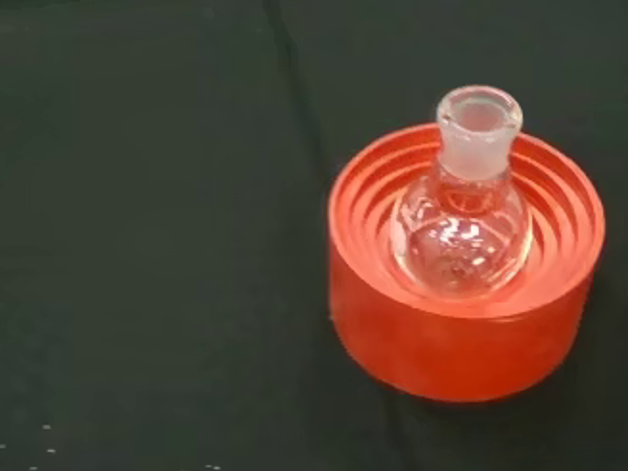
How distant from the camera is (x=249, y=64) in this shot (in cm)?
55.2

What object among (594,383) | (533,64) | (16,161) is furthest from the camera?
(533,64)

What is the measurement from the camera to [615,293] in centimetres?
46.0

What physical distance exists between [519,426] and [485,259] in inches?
2.40

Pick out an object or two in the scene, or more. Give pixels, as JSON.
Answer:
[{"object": "small clear round-bottom flask", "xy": [464, 203]}]

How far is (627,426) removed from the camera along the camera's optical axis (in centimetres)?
42.1

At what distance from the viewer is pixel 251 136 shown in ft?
1.704

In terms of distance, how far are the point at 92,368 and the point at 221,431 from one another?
0.057 m

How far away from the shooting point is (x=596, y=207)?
0.423m

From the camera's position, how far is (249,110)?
53.1 cm

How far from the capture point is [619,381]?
0.434m

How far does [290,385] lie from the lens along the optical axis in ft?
1.413

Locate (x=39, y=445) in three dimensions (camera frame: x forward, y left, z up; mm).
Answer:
(412, 99, -76)

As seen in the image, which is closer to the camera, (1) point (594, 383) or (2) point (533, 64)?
(1) point (594, 383)

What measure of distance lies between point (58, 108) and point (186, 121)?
6.1cm

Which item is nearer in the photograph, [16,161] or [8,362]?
[8,362]

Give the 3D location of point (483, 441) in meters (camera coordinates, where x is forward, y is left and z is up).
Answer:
(0.416, -0.059, -0.072)
